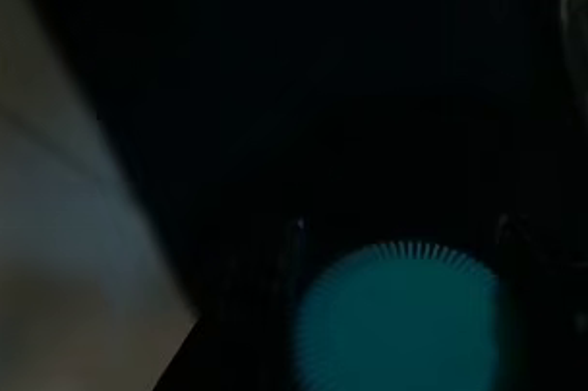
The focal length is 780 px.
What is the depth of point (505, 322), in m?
0.091
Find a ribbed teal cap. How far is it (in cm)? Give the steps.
Position in the image: (403, 330)
Edge pixels: (297, 378), (514, 373)
Apparent size = sqrt((514 - 297)^2 + (378 - 373)^2) = 217 px
Real size ≈ 2.4 cm
Depth = focal length * real size / apparent size = 780 * 2.4 / 217 = 8.6 cm
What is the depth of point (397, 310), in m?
0.092
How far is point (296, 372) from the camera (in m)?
0.088
